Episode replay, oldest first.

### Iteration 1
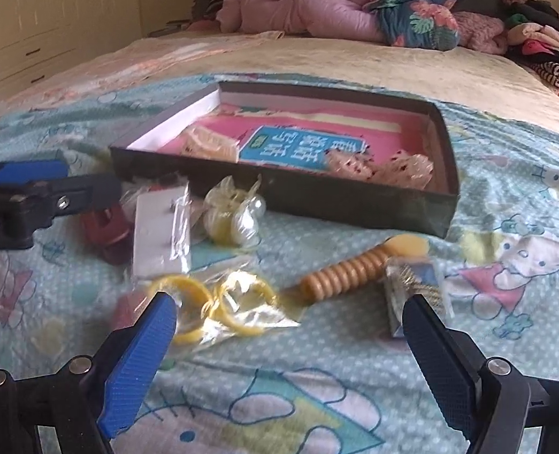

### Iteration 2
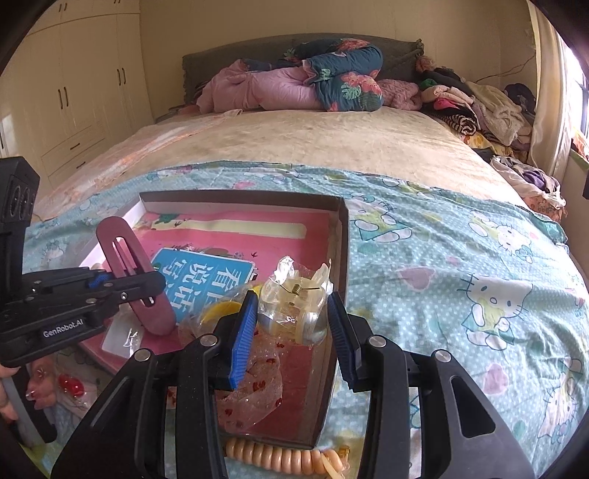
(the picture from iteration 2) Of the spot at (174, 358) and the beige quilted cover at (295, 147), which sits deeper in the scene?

Measured from the camera, the farther of the spot at (174, 358) and the beige quilted cover at (295, 147) is the beige quilted cover at (295, 147).

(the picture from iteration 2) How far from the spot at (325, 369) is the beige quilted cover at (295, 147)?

Measured in 3D, the distance from the beige quilted cover at (295, 147) to the spot at (325, 369) is 0.459m.

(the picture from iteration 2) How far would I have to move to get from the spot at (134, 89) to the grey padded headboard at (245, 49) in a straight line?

Measured point to point, the spot at (134, 89) and the grey padded headboard at (245, 49) are 1.487m apart.

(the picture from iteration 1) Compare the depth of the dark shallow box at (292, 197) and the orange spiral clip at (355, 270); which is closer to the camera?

Looking at the dark shallow box at (292, 197) and the orange spiral clip at (355, 270), what sits nearer the lens is the orange spiral clip.

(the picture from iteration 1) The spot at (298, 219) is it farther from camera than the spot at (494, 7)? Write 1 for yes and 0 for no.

0

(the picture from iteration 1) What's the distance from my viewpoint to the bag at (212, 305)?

The z-distance from the camera to the bag at (212, 305) is 0.163m.

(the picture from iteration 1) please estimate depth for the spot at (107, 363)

The depth at the spot at (107, 363) is 0.075m.

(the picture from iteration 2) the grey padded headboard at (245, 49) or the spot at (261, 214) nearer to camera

Looking at the grey padded headboard at (245, 49) and the spot at (261, 214), the camera sits closer to the spot at (261, 214).

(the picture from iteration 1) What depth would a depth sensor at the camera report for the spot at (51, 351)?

The spot at (51, 351) has a depth from the camera of 0.156m.

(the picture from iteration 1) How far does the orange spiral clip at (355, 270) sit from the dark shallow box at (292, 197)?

The orange spiral clip at (355, 270) lies at a distance from the dark shallow box at (292, 197) of about 0.078m.

